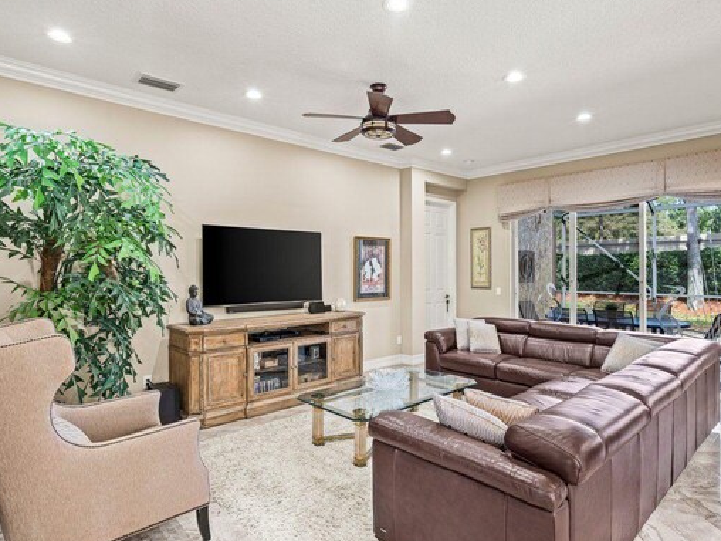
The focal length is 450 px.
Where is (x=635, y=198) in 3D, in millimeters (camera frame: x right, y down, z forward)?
(3393, -892, 5433)

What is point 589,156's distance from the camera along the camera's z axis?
232 inches

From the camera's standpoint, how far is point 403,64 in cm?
350

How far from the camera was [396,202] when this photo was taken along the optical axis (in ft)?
21.4

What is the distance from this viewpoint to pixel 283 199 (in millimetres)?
5304

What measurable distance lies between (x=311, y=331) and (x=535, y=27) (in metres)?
3.54

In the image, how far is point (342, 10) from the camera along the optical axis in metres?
2.80

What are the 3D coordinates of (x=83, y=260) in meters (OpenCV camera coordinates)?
(-1.79, -0.06, 3.01)

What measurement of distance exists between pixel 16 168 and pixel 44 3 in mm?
1020

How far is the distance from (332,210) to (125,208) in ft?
9.31

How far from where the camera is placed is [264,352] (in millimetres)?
4520

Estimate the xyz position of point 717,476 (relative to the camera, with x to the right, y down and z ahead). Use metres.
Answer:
(2.42, 1.40, 2.96)

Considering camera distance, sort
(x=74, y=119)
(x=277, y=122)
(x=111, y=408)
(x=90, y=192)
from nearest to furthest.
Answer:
1. (x=111, y=408)
2. (x=90, y=192)
3. (x=74, y=119)
4. (x=277, y=122)

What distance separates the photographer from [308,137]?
17.9ft

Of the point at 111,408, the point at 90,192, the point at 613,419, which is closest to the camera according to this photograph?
the point at 613,419

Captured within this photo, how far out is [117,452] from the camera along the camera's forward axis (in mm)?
2119

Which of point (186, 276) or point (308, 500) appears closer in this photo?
point (308, 500)

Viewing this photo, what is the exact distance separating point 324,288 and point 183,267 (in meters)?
1.74

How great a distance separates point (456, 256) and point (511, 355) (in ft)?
9.10

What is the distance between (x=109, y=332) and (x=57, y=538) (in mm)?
1617

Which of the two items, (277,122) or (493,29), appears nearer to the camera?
(493,29)

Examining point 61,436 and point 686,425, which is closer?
point 61,436

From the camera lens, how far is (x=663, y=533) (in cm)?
236
